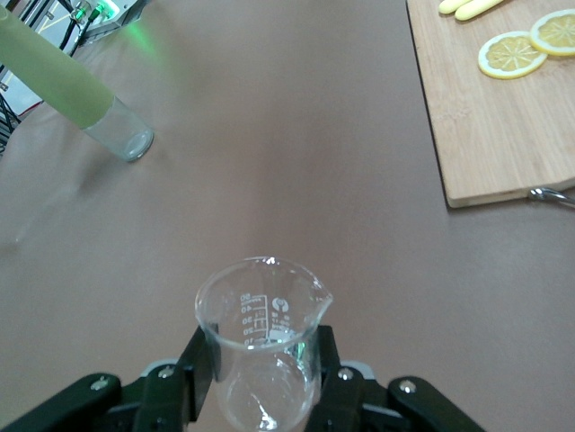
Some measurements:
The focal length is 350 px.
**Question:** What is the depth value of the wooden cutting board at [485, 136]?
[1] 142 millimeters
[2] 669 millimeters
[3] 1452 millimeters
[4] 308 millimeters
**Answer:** 4

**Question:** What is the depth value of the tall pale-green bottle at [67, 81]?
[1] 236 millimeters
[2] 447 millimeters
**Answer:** 2

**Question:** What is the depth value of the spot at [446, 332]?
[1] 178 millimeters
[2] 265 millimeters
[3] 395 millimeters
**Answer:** 2

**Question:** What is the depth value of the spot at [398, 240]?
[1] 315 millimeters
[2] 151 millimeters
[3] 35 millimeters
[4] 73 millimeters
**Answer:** 1

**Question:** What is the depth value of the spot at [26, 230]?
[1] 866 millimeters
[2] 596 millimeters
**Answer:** 2

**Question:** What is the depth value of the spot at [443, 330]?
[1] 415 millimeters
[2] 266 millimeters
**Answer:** 2

